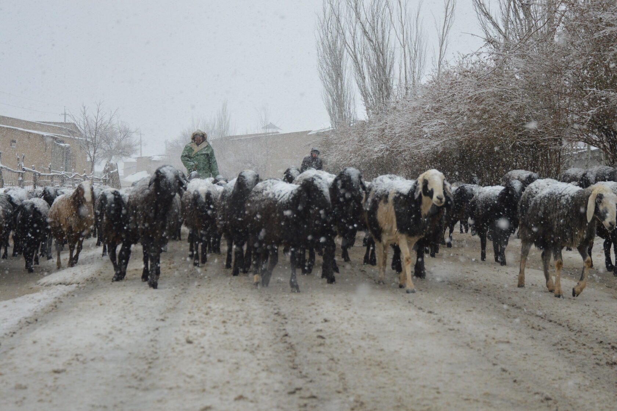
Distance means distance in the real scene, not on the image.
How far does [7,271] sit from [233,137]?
47939 mm

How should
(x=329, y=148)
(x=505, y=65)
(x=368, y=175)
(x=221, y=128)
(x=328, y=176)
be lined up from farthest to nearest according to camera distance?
(x=221, y=128) > (x=329, y=148) > (x=368, y=175) > (x=505, y=65) > (x=328, y=176)

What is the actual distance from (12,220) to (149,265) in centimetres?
510

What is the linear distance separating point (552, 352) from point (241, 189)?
194 inches

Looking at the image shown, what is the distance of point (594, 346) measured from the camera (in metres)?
4.53

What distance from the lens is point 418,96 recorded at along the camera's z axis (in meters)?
16.9

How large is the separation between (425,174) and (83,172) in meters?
49.6

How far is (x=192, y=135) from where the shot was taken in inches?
393

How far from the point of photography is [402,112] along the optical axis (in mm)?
17328

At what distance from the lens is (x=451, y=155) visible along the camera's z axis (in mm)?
15555

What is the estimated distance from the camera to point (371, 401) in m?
3.10

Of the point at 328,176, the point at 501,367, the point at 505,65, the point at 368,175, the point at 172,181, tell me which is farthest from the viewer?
the point at 368,175

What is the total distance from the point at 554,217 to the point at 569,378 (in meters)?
3.05

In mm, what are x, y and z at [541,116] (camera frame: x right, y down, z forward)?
(6085, -2311, 11430)

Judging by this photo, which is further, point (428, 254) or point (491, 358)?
point (428, 254)

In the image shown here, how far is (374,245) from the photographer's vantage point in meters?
8.75

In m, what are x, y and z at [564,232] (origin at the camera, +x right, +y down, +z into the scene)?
(3.56, 0.38, 6.09)

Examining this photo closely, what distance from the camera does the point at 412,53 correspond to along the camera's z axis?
25016mm

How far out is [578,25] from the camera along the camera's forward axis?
9.26 metres

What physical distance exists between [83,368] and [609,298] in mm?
6798

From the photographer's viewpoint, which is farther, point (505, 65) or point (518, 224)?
point (505, 65)

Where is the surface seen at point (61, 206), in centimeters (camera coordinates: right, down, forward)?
(-504, 2, 895)

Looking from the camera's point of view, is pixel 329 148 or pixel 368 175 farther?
pixel 329 148
